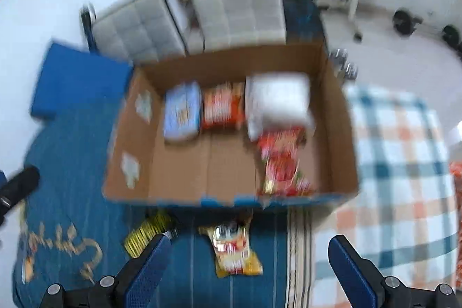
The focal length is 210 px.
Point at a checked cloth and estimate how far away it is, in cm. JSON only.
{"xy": [399, 223], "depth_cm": 28.9}
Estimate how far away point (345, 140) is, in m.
0.25
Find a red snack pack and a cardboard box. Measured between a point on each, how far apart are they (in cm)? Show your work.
Red snack pack: at (222, 107), depth: about 33.6 cm
Cardboard box: at (218, 168), depth: about 35.7 cm
Gap in the image plane: about 10.0 cm
Depth gap = 35.7 - 33.6 = 2.1 cm
Distance = sqrt(gap in the image plane^2 + depth gap^2) = sqrt(10.0^2 + 2.1^2) = 10.2 cm
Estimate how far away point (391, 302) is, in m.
0.06
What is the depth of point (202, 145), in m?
0.37
